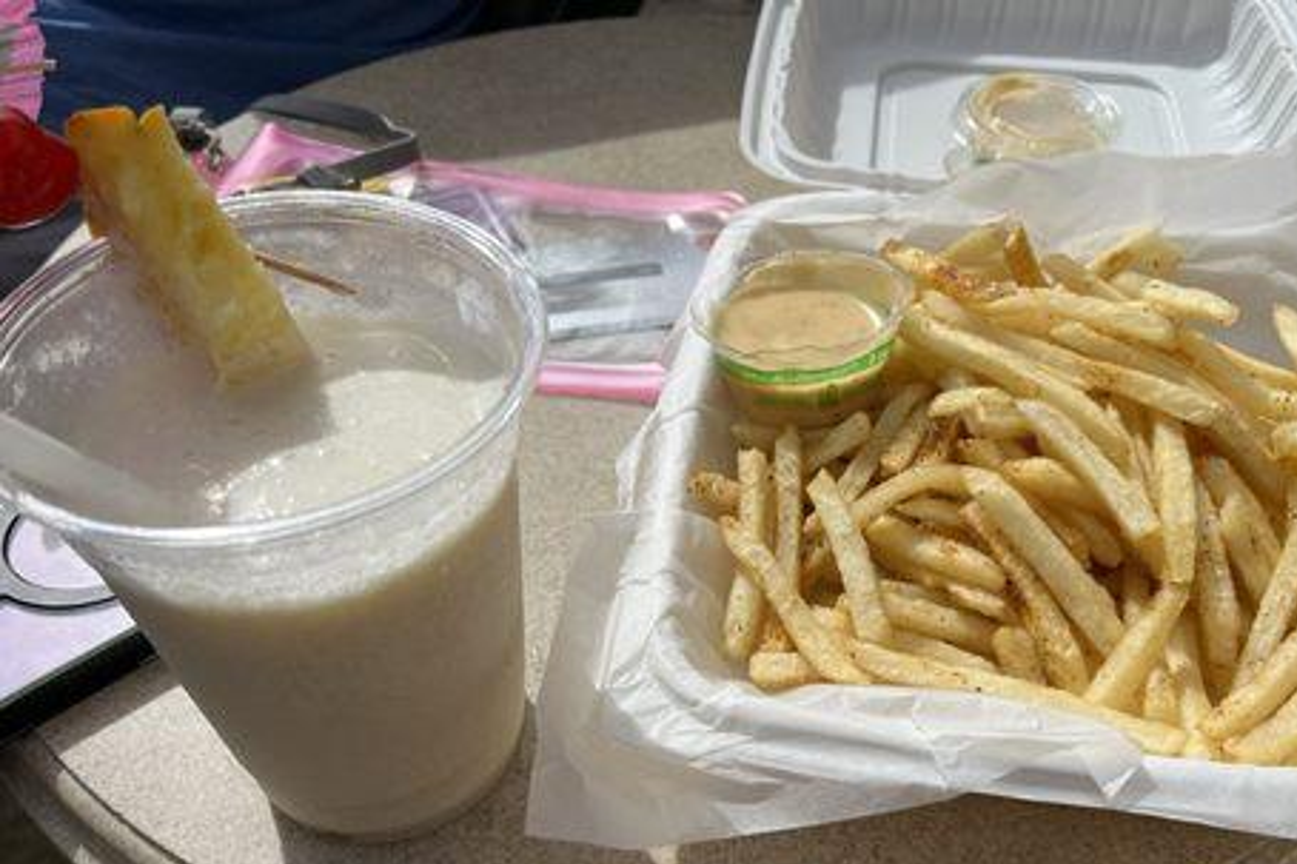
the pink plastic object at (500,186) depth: 29in.
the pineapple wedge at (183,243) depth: 17in.
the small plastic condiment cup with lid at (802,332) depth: 23in.
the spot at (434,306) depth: 19in.
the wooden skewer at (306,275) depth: 18in.
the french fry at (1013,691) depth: 19in.
